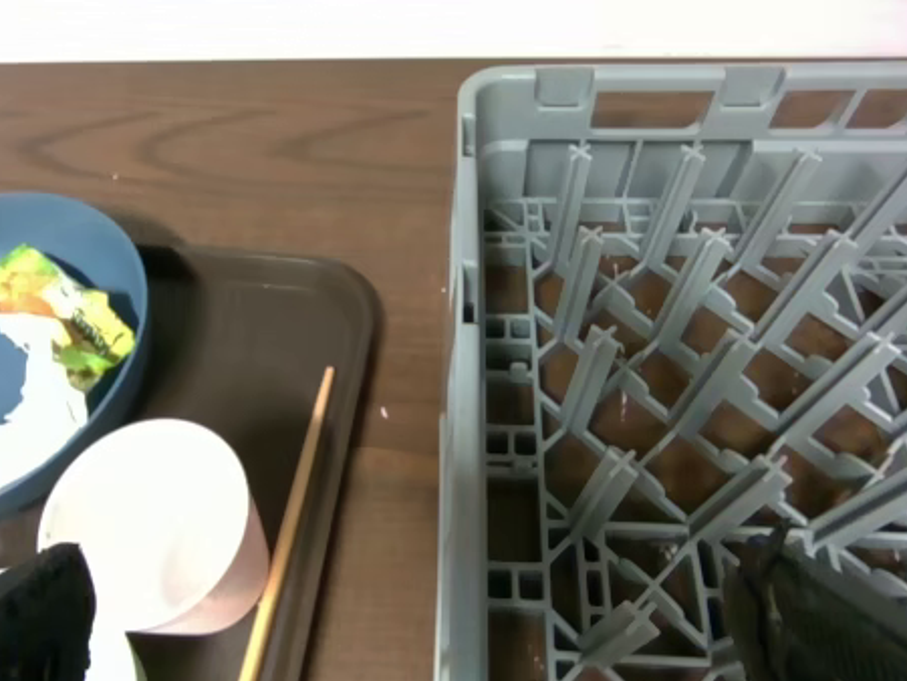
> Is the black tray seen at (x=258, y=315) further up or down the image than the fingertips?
Up.
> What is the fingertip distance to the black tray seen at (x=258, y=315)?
30.5 cm.
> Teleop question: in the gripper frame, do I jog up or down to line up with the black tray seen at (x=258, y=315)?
Down.
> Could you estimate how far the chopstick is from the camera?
28.0 cm.
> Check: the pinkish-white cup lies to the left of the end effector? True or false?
True.
